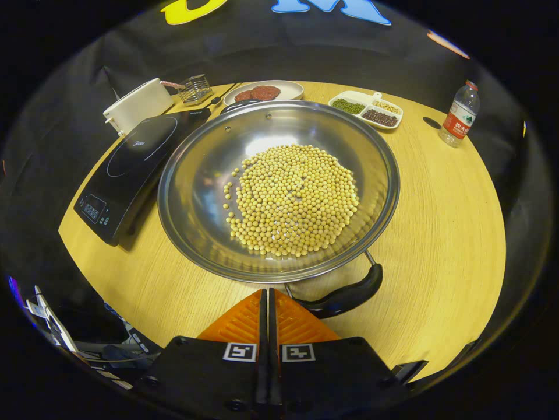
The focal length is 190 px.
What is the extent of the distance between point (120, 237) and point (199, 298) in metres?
0.151

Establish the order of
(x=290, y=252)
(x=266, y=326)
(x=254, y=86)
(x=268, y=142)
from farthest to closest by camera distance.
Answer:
(x=254, y=86)
(x=268, y=142)
(x=290, y=252)
(x=266, y=326)

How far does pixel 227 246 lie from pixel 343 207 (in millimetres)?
142

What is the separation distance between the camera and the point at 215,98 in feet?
1.303

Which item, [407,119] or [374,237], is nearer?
[374,237]

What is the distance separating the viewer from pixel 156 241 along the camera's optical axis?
8.98 inches

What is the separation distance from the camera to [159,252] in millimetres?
219

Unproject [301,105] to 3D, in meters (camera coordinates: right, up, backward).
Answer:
(0.034, 0.173, -0.233)

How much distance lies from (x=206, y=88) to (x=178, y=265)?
0.581 metres

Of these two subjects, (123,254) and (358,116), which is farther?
(358,116)

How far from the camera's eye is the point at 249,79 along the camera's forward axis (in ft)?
1.724

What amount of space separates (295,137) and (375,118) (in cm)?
21.2

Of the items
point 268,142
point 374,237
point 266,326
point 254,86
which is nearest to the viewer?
point 266,326

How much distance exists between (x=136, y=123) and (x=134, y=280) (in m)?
0.504

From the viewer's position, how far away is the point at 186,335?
6.19 inches

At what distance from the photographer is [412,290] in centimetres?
16.1

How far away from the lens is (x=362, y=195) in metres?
0.207

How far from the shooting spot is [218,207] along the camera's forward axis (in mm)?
227

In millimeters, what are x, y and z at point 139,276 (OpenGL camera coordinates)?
(-203, -109, -200)

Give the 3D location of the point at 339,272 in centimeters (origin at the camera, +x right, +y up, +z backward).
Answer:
(6.7, -7.7, -18.9)

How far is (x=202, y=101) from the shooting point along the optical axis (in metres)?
0.457

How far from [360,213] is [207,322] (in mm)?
226

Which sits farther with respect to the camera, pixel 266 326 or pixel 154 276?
pixel 154 276
